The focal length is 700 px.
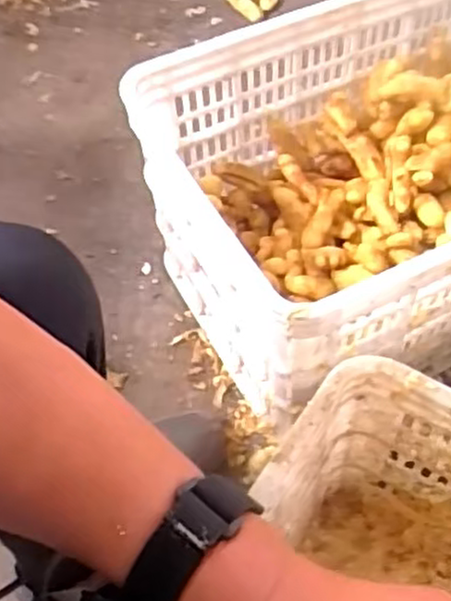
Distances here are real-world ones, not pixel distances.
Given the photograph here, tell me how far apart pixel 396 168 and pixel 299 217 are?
0.13 metres

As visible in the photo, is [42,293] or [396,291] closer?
[42,293]

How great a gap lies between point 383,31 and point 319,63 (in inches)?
3.47

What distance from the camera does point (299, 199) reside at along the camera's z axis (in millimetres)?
868

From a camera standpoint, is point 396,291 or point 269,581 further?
point 396,291

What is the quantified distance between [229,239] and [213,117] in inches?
9.31

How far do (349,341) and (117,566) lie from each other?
1.360 ft

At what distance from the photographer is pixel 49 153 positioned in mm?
1100

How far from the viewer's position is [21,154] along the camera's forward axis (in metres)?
1.10

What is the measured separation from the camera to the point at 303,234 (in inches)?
32.59

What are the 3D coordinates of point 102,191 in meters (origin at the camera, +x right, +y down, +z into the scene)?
(-0.175, -0.156, 1.058)

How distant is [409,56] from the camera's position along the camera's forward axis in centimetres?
90.9

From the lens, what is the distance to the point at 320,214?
2.710 ft

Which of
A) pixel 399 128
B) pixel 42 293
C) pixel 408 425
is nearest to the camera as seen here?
pixel 42 293

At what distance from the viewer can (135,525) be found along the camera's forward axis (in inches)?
10.57

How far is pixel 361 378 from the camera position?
0.54 metres

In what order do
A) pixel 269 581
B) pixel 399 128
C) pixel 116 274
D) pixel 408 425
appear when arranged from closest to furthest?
1. pixel 269 581
2. pixel 408 425
3. pixel 399 128
4. pixel 116 274

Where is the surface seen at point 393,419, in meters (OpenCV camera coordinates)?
(0.141, 0.100, 0.571)

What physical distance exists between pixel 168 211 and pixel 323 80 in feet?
0.87

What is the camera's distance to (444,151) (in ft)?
2.71

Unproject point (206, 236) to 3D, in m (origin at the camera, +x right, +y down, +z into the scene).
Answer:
(-0.017, -0.064, 0.718)

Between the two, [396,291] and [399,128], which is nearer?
[396,291]

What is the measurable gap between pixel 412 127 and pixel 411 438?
1.415ft
